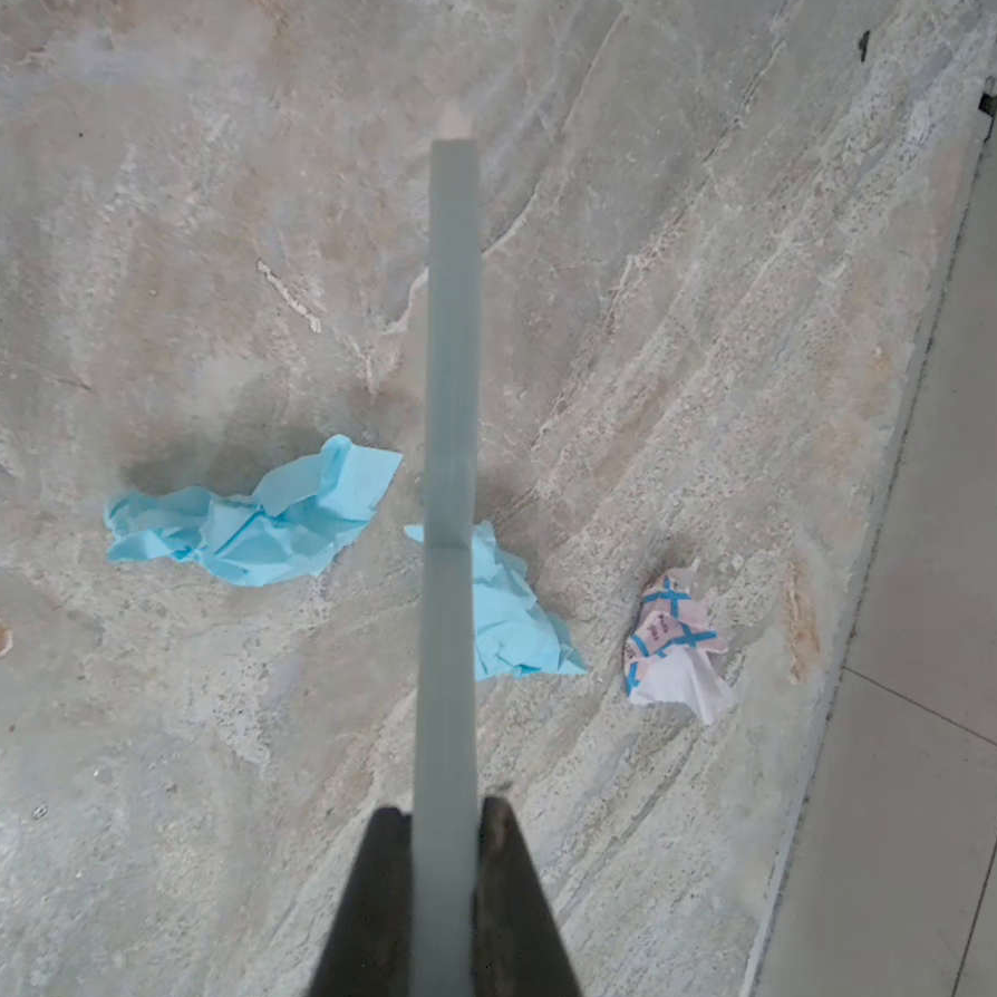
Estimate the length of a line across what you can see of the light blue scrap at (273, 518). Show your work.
Real span: about 8.0 cm
Opposite edges: (124, 561), (388, 486)
Apparent span = sqrt((388 - 124)^2 + (561 - 486)^2) = 274 px
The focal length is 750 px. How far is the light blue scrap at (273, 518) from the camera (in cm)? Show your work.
Depth = focal length * real span / apparent span = 750 * 8.0 / 274 = 21.9 cm
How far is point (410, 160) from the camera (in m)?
0.24
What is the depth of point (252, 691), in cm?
24.9
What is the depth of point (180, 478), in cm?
23.2
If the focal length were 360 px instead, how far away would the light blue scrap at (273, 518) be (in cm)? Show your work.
Depth = focal length * real span / apparent span = 360 * 8.0 / 274 = 10.5 cm
